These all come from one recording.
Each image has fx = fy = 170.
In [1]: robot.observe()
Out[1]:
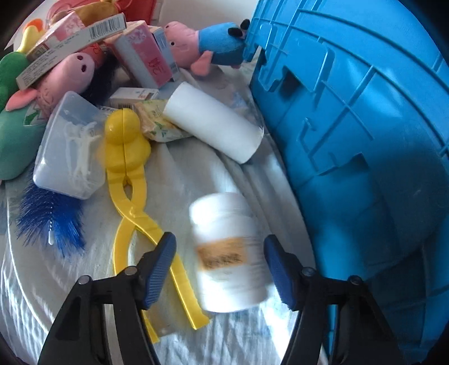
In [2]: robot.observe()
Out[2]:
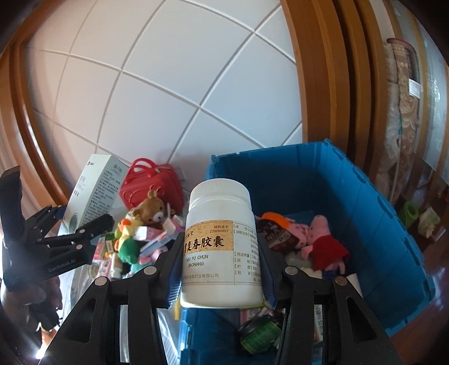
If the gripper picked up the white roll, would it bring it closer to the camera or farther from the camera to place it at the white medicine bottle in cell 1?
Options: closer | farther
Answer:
closer
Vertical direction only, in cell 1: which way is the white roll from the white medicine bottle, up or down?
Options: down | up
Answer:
up
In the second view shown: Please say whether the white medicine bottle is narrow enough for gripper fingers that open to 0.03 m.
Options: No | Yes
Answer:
No
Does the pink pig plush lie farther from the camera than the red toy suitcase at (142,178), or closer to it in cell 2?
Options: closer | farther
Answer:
closer
